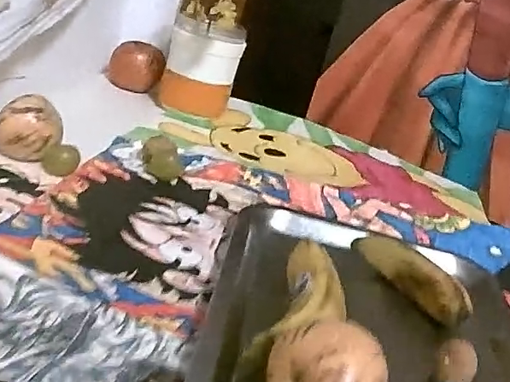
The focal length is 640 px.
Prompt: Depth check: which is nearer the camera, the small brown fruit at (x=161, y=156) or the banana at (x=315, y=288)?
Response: The banana is nearer.

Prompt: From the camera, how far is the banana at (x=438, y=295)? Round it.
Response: Roughly 16 inches.

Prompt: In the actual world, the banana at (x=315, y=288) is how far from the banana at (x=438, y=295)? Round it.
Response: I get 4 inches.

